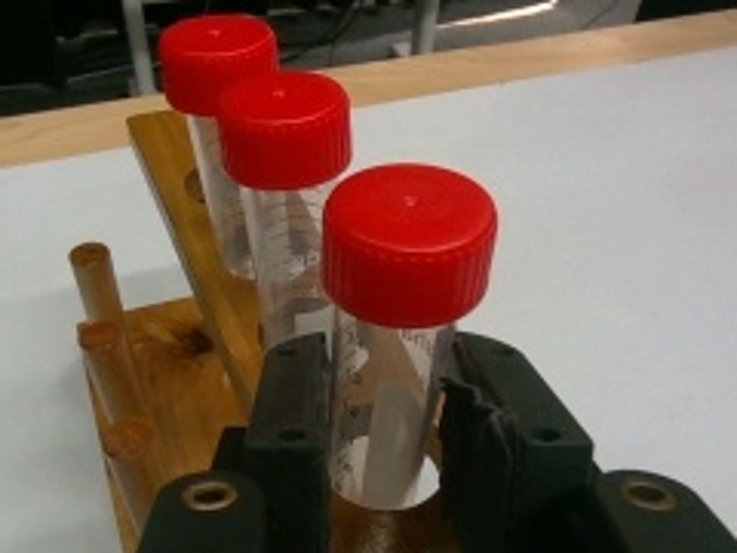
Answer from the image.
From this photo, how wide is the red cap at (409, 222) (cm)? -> Around 1.8 cm, I'd say.
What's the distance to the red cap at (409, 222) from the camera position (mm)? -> Looks like 70 mm.
